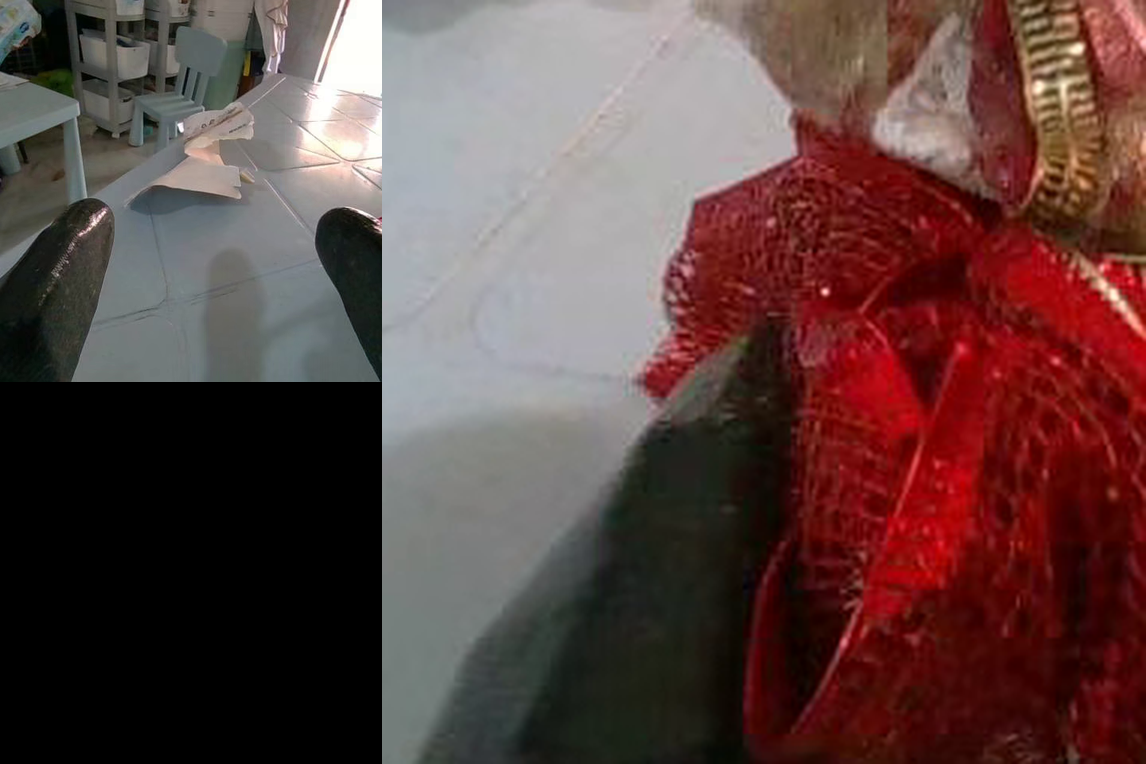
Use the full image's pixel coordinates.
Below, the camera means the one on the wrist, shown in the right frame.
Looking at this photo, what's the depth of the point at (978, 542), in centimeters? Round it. Roughly 6 cm from the viewpoint.
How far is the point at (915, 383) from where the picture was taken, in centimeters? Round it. Depth: 7 cm.
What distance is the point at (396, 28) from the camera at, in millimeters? 193 mm from the camera.
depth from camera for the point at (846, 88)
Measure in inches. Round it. Around 4 in.
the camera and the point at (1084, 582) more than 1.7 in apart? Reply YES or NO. YES
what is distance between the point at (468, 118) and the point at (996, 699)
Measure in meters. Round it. I'd say 0.13 m.
